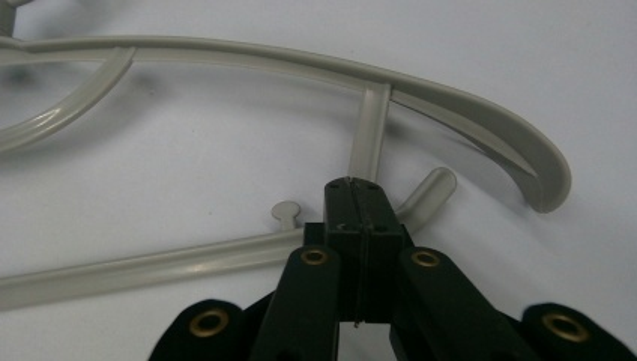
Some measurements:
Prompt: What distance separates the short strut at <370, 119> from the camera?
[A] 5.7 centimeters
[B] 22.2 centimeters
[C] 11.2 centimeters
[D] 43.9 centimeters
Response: [C]

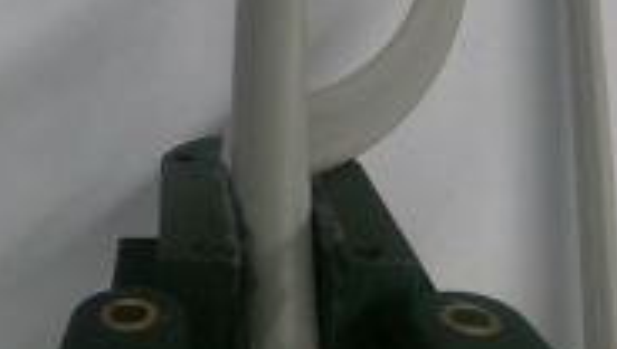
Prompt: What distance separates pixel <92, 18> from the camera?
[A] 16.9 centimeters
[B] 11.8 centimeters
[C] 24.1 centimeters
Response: [A]

